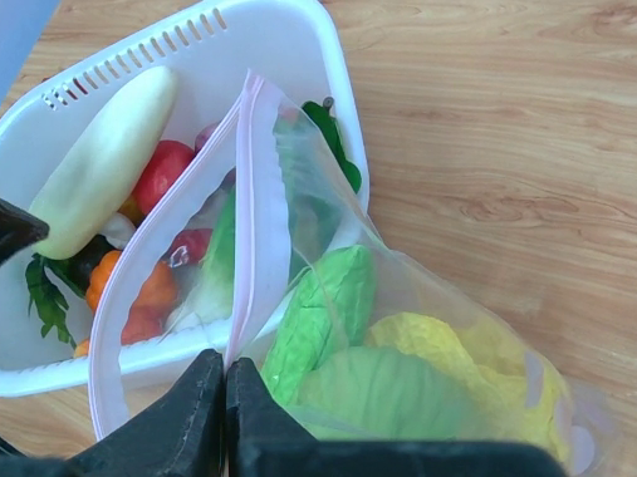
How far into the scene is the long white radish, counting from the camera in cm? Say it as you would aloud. forty-six centimetres
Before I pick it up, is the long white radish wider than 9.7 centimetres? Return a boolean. false
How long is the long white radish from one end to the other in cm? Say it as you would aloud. twenty centimetres
